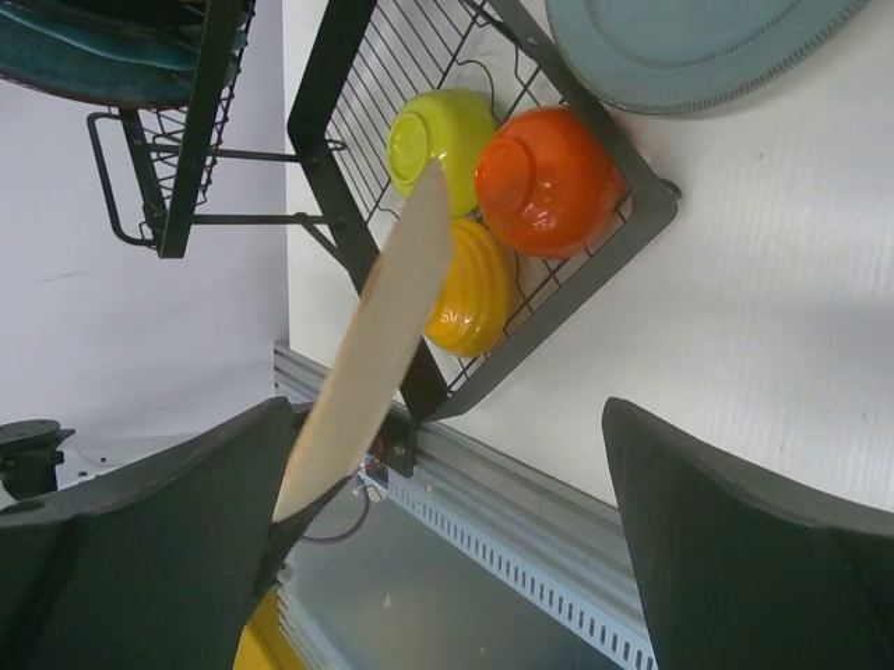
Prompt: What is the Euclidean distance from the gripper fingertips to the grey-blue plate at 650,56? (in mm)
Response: 294

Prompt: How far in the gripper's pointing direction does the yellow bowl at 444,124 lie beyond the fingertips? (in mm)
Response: 328

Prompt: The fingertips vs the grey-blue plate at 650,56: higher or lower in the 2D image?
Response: lower

